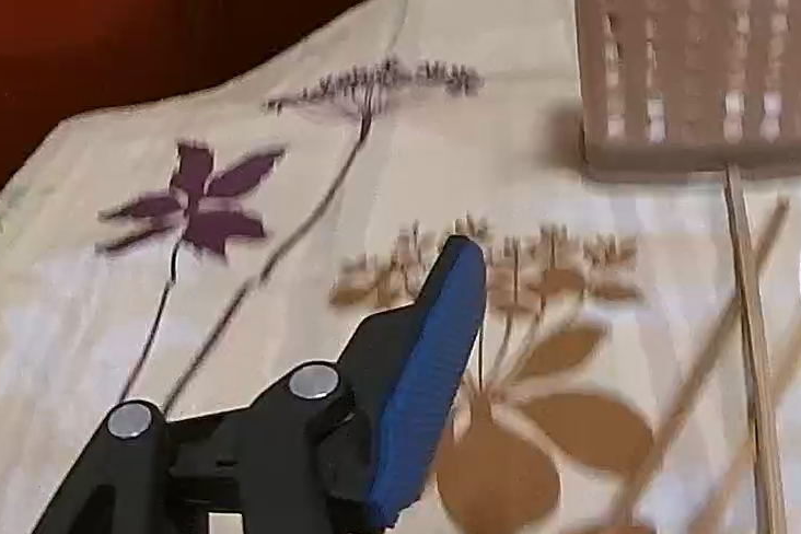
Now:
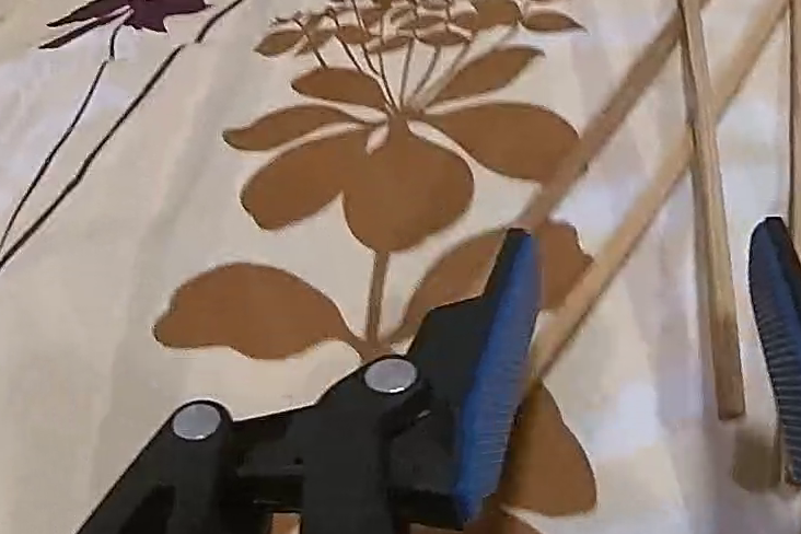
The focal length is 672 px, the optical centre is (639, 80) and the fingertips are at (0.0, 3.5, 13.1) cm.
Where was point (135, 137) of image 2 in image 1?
[212, 388]
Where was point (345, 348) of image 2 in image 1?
out of view
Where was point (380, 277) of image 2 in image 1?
out of view
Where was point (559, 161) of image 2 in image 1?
[637, 463]
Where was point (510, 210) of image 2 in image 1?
[596, 507]
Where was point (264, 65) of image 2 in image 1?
[336, 321]
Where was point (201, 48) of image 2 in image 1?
[268, 292]
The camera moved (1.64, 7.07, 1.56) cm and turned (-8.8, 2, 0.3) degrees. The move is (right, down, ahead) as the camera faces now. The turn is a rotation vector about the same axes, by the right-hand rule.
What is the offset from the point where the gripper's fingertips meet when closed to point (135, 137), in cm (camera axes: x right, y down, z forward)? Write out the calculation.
Match in image 1: (212, 388)
Lens distortion: too large to triangulate
Estimated depth ≈ 20.8 cm
Right of the camera ≈ -19.8 cm
Down from the camera ≈ 2.2 cm
Offset = (right, down, depth) - fingertips = (-19.8, 2.2, 20.8) - (0.0, 3.5, 13.1) = (-19.8, -1.3, 7.7) cm
Would the fingertips close on that exact spot? no
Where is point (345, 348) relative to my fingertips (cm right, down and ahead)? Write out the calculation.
Match in image 1: out of view, so can't triangulate
Estimated depth ≈ 15.0 cm
Right of the camera ≈ -7.5 cm
Down from the camera ≈ 6.8 cm
Offset = (right, down, depth) - fingertips = (-7.5, 6.8, 15.0) - (0.0, 3.5, 13.1) = (-7.5, 3.3, 1.9) cm
Would the fingertips close on that exact spot? no
